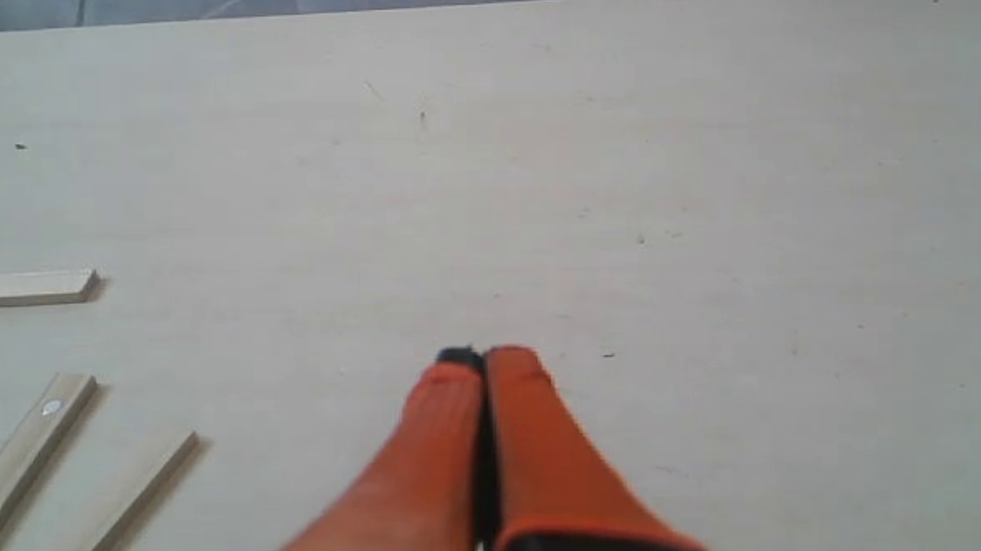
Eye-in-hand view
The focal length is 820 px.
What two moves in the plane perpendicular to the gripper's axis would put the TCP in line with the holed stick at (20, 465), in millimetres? It's 185 millimetres to the left and 146 millimetres down.
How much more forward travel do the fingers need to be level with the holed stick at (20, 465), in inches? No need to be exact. 7 inches along the approach axis.
